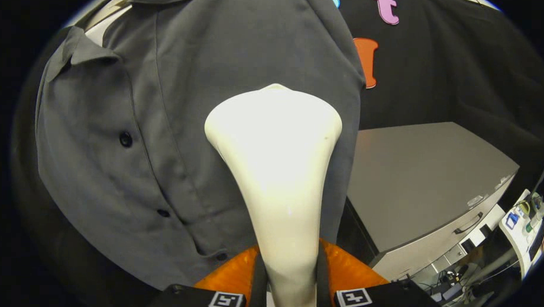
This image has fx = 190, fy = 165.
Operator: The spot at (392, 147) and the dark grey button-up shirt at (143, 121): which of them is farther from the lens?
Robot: The spot at (392, 147).
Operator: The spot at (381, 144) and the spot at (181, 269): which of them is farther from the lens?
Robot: The spot at (381, 144).
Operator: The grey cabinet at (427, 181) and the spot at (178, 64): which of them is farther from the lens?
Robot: The grey cabinet at (427, 181).
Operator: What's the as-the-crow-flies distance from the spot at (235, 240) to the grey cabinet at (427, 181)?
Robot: The distance is about 0.325 m.
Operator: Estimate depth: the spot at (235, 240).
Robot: It's roughly 0.225 m from the lens.
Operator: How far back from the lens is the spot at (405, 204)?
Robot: The spot at (405, 204) sits about 0.216 m away.
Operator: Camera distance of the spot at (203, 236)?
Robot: Roughly 0.214 m from the viewpoint.
